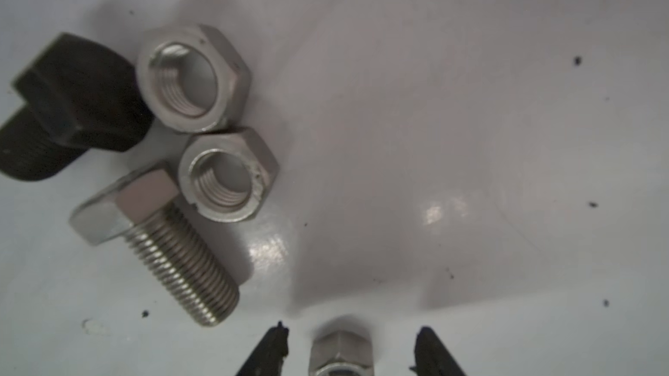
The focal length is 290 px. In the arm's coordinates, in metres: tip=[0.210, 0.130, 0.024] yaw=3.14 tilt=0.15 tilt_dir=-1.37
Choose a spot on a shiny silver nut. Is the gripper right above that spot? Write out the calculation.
Shiny silver nut: pixel (342, 371)
Going straight down, the gripper lands at: (345, 312)
Offset right in the image ≈ -0.001 m
Offset up in the image ≈ -0.019 m
Image right, in the arm's axes = (cos(yaw), sin(yaw)) = (cos(3.14), sin(3.14)) = (-1.000, 0.002)
Image up, in the arm's axes = (-sin(yaw), cos(yaw)) = (-0.002, -1.000)
Move = offset right * image right + offset up * image up = -0.001 * (-1.000, 0.002) + (-0.019) * (-0.002, -1.000) = (0.001, 0.019) m
New position = tip + move = (0.210, 0.130) + (0.001, 0.019) = (0.211, 0.149) m
Distance to move = sqrt(0.001^2 + 0.019^2) = 0.019 m
Lined up (within 0.02 m)? 0.019 < 0.02, so yes
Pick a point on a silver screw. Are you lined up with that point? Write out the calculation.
Silver screw: pixel (133, 209)
Going straight down, the gripper lands at: (345, 312)
Offset right in the image ≈ -0.051 m
Offset up in the image ≈ 0.049 m
Image right, in the arm's axes = (cos(yaw), sin(yaw)) = (cos(3.14), sin(3.14)) = (-1.000, 0.002)
Image up, in the arm's axes = (-sin(yaw), cos(yaw)) = (-0.002, -1.000)
Move = offset right * image right + offset up * image up = -0.051 * (-1.000, 0.002) + 0.049 * (-0.002, -1.000) = (0.051, -0.049) m
New position = tip + move = (0.210, 0.130) + (0.051, -0.049) = (0.261, 0.081) m
Distance to move = sqrt(0.051^2 + (-0.049)^2) = 0.071 m
Lined up (within 0.02 m)? 0.071 >= 0.02, so no
